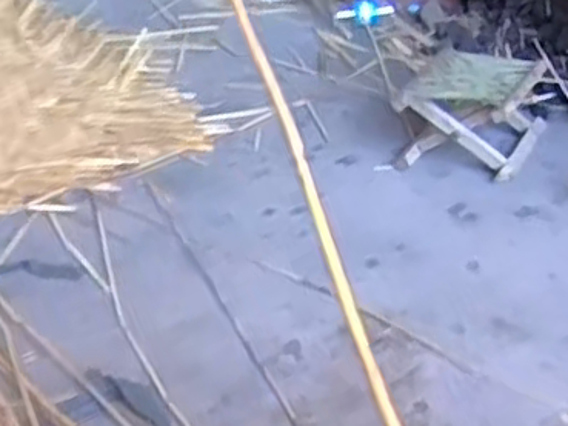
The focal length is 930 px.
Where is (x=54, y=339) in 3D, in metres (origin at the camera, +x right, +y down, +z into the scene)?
(-0.320, 0.177, 1.463)

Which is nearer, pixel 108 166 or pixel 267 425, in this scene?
pixel 267 425

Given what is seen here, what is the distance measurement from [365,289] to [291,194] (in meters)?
0.271

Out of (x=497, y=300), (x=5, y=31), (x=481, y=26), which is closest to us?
(x=497, y=300)

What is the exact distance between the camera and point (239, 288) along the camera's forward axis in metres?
1.517

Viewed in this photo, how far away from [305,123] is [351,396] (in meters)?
0.865

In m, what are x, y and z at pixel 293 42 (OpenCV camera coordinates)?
(0.024, -0.428, 2.348)

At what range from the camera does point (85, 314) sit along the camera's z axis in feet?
4.963

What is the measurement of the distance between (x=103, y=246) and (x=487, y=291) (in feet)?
2.151

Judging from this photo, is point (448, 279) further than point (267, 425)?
Yes

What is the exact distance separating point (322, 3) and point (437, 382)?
1.515m

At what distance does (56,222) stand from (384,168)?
1.927ft

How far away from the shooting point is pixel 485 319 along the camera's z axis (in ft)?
4.701

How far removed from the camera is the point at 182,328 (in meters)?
1.453

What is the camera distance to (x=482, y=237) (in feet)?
5.114

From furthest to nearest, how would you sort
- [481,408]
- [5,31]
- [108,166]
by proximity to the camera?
[5,31]
[108,166]
[481,408]

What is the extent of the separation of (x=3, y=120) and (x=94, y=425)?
97.0 centimetres

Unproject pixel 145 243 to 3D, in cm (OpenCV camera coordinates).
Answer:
(-22.6, 4.8, 167.0)

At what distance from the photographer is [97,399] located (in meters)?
1.343

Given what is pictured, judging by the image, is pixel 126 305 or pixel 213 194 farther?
pixel 213 194

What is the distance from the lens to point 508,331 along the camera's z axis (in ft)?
4.579

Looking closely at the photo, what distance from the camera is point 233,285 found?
5.001 feet

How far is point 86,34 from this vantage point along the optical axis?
2496 millimetres
